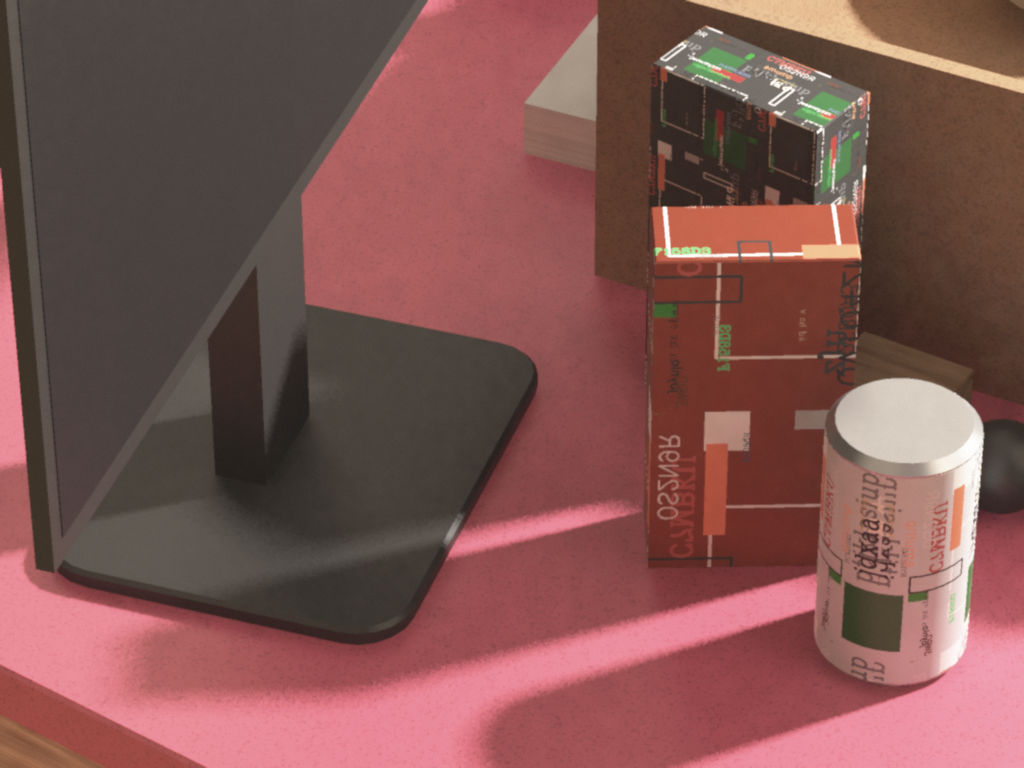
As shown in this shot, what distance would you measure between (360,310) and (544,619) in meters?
0.244

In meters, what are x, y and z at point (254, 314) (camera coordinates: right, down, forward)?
(-0.113, -0.030, 1.905)

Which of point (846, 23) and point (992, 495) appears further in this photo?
point (846, 23)

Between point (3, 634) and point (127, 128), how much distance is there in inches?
12.30

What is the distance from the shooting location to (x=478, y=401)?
79.19 inches

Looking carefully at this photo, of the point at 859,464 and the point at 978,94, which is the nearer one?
the point at 859,464

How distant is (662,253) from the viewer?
1.834 metres

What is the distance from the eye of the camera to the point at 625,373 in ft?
6.709

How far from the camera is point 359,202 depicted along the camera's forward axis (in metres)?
2.157

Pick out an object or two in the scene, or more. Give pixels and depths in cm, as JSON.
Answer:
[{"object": "box", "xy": [744, 378], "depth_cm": 186.7}, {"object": "ball", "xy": [1002, 467], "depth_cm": 193.3}]

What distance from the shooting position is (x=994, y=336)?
6.595ft

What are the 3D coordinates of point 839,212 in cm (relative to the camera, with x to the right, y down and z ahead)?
(14.0, -7.3, 185.7)

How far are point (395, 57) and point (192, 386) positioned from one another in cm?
30.8

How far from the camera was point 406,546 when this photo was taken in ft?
6.324

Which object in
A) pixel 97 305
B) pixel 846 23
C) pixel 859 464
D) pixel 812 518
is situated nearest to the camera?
pixel 97 305

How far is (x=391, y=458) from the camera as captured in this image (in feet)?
6.489

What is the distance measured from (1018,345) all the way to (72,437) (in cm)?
51.9

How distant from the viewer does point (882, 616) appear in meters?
1.840
